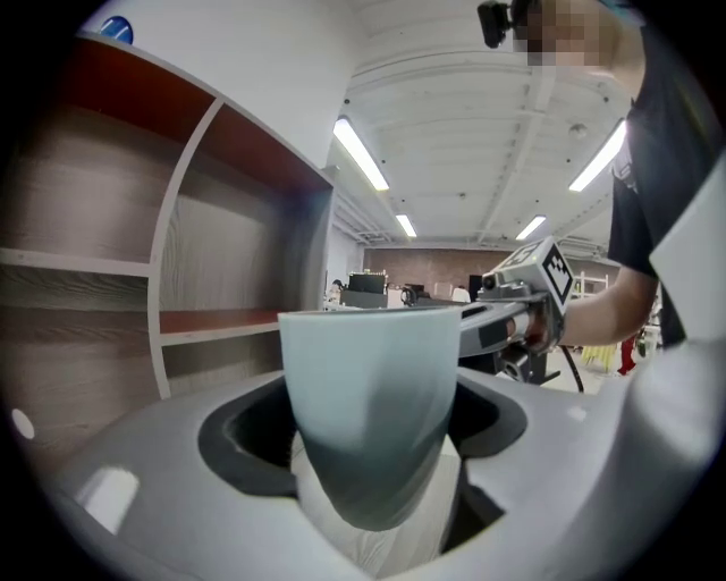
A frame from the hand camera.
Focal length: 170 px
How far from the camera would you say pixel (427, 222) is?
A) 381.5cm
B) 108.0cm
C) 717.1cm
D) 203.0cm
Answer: A)
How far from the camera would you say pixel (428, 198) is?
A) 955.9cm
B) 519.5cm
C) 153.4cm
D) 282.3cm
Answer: D)
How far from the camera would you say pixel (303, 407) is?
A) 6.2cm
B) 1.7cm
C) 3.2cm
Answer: A)
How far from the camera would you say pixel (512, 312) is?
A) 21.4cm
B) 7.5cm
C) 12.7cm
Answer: C)
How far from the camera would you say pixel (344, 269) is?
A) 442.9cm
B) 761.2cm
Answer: A)
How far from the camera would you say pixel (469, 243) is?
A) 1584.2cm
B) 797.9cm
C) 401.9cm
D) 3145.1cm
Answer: C)
